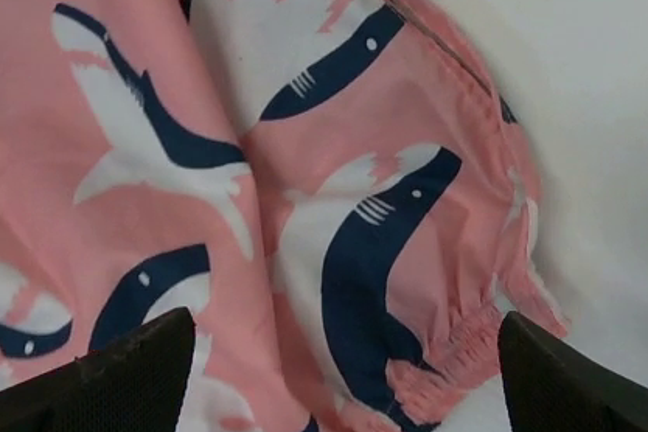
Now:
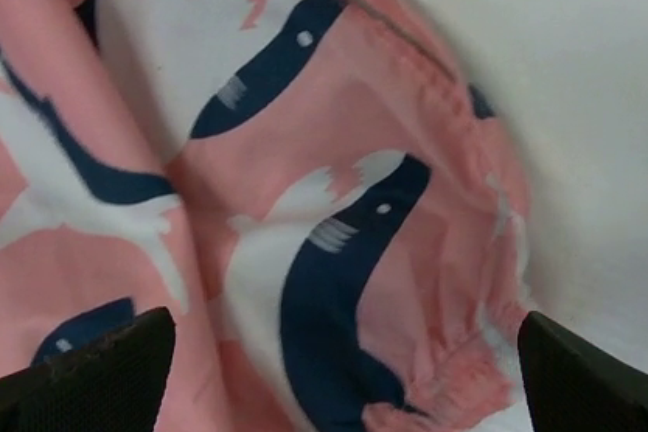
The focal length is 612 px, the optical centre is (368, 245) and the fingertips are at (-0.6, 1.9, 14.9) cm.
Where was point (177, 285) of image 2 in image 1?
[244, 237]
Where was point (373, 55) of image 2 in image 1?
[426, 63]
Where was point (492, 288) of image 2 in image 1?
[505, 263]
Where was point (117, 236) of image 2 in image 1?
[191, 195]
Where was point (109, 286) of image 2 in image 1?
[186, 233]
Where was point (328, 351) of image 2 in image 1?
[360, 311]
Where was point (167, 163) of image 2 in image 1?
[240, 137]
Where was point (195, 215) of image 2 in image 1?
[259, 183]
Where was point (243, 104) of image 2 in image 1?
[310, 95]
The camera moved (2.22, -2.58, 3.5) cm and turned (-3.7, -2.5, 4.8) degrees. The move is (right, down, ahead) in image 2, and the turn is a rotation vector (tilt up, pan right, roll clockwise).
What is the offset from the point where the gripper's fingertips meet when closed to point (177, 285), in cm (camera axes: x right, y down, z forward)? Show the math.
Same point in image 1: (244, 237)
Lens distortion: small
Corrected for the turn = (244, 237) rotated by (3.7, 2.5, -4.8) degrees = (269, 207)
Parallax in x = 269 − 177 = 92 px
Pixels from centre = 269 − 368 = -99 px
Depth = (focal length × move right − pixels from centre × move ahead) ÷ parallax = (612 × 2.22 − (-99) × 3.5) ÷ 92 = (1358.64 − (-346.5)) ÷ 92 = 1705.14 ÷ 92 = 18.5 cm
Right of the camera = (x − centre x) × depth ÷ focal length = (177 − 368) × 18.5 ÷ 612 = -5.8 cm
Down from the camera = (y − centre y) × depth ÷ focal length = (285 − 245) × 18.5 ÷ 612 = 1.2 cm
Offset = (right, down, depth) − fingertips = (-5.8, 1.2, 18.5) − (-0.6, 1.9, 14.9) = (-5.2, -0.7, 3.6) cm
Between the fingers? no
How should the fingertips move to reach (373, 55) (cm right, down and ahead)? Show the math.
Same point in image 1: (426, 63)
Lens distortion: small
Corrected for the turn = (426, 63) rotated by (3.7, 2.5, -4.8) degrees = (437, 13)
Parallax in x = 437 − 373 = 64 px
Pixels from centre = 437 − 368 = 69 px
Depth = (focal length × move right − pixels from centre × move ahead) ÷ parallax = (612 × 2.22 − 69 × 3.5) ÷ 64 = (1358.64 − 241.5) ÷ 64 = 1117.14 ÷ 64 = 17.5 cm
Right of the camera = (x − centre x) × depth ÷ focal length = (373 − 368) × 17.5 ÷ 612 = 0.1 cm
Down from the camera = (y − centre y) × depth ÷ focal length = (55 − 245) × 17.5 ÷ 612 = -5.4 cm
Offset = (right, down, depth) − fingertips = (0.1, -5.4, 17.5) − (-0.6, 1.9, 14.9) = (0.7, -7.3, 2.6) cm
Between the fingers? no
